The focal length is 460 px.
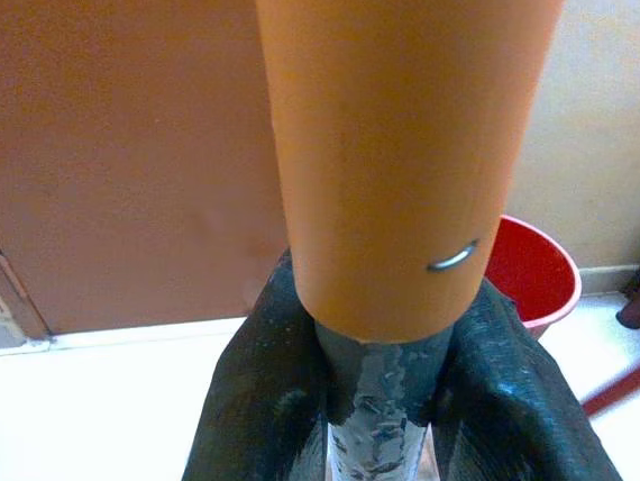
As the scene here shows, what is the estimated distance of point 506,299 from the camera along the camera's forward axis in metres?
0.07

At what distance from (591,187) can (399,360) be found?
1.01 metres

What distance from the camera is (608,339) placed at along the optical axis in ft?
3.33

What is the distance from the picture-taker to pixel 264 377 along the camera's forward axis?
0.200 ft

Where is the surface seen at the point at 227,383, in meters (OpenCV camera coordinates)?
(-0.012, 0.019, 0.062)

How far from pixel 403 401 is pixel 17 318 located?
1.01 m

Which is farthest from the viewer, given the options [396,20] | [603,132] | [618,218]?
[618,218]

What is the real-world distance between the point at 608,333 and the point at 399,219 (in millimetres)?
1190

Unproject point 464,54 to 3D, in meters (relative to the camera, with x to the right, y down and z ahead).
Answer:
(0.014, -0.018, 0.044)

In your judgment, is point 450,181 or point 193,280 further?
point 193,280

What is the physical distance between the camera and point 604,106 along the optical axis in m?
0.78

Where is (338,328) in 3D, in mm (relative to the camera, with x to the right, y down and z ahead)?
(3, 12, 60)

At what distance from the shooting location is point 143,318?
3.084 ft

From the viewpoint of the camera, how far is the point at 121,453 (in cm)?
78.3

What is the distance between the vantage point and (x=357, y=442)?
80 millimetres

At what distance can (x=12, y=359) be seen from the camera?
909mm

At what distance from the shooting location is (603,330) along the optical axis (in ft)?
3.40

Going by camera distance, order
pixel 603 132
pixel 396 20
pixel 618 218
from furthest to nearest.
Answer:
pixel 618 218 > pixel 603 132 > pixel 396 20

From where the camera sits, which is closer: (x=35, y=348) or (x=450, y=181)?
(x=450, y=181)

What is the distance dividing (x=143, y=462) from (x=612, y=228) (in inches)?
41.66

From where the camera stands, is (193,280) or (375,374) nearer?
(375,374)

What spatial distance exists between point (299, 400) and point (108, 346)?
97.9 centimetres

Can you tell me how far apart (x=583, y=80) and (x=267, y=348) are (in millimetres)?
845
